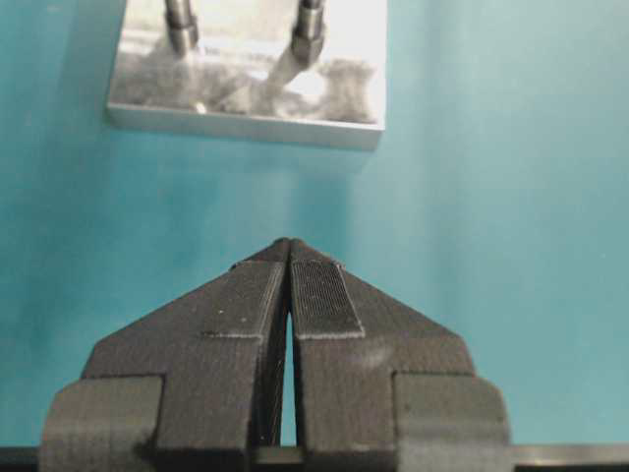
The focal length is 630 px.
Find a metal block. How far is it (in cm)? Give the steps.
Position in the image: (241, 84)
Endpoints: (113, 71), (385, 74)
Size in pixels = √((385 - 113)² + (74 - 71)²) = 272 px
True size ≈ 14.9 cm
Depth = focal length × true size / size in pixels = 630 × 14.9 / 272 = 34.5 cm
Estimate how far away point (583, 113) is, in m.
0.37
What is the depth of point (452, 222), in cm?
34.1
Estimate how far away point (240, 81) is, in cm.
34.2
